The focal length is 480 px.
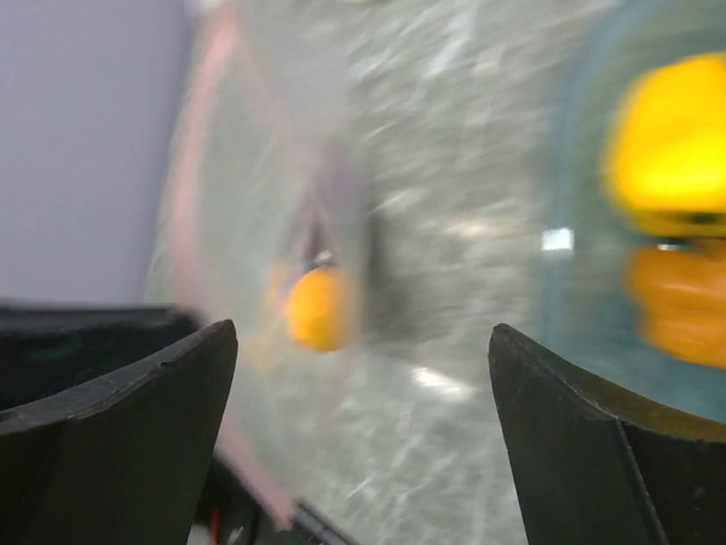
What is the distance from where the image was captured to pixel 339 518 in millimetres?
427

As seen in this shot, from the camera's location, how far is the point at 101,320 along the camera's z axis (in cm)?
18.8

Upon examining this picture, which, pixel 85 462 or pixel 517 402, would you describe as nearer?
pixel 85 462

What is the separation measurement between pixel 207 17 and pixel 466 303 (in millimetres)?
579

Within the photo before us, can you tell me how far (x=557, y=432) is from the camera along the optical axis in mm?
92

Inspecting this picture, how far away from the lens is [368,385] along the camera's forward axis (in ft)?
1.38

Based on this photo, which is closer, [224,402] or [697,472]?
[697,472]

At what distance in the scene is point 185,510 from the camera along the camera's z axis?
11.5 centimetres

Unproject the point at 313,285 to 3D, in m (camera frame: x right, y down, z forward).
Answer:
(-0.036, 0.010, 0.357)

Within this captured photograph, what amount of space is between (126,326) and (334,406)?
0.28 m

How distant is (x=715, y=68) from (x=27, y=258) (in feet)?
2.46

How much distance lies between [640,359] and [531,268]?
3.54 inches

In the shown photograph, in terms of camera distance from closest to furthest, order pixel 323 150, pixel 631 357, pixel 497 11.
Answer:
pixel 631 357 < pixel 497 11 < pixel 323 150

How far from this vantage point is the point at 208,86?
2.148ft

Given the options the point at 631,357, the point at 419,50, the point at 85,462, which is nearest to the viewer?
the point at 85,462

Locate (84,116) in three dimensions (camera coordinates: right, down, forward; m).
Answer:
(-0.380, -0.212, 0.653)

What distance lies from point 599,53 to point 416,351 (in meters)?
0.25

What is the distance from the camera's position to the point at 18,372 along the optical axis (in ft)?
0.57

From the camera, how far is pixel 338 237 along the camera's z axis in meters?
0.46

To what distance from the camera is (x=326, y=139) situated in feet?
1.59

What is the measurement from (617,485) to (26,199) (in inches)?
29.27

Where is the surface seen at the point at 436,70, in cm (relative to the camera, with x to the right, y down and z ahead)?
(6.2, -17.1, 40.2)

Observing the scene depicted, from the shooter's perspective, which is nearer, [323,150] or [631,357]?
[631,357]
